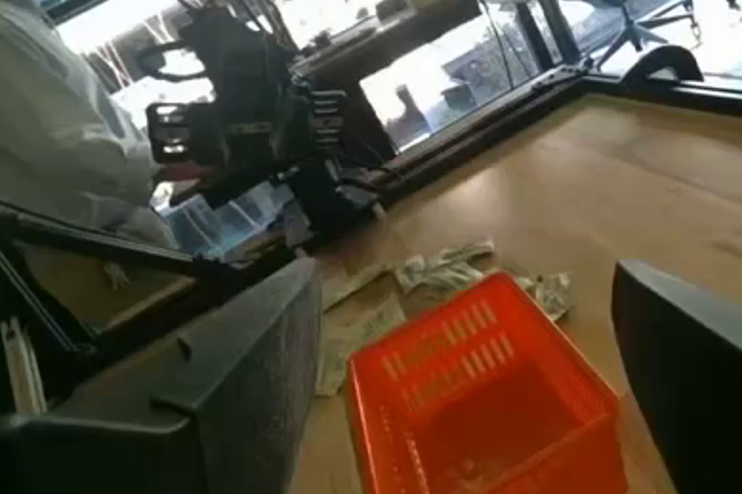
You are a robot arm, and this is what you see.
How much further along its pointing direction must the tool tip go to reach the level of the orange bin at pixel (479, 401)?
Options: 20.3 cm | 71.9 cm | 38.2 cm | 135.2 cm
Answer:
20.3 cm
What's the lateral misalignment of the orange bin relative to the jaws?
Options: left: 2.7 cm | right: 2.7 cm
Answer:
right: 2.7 cm
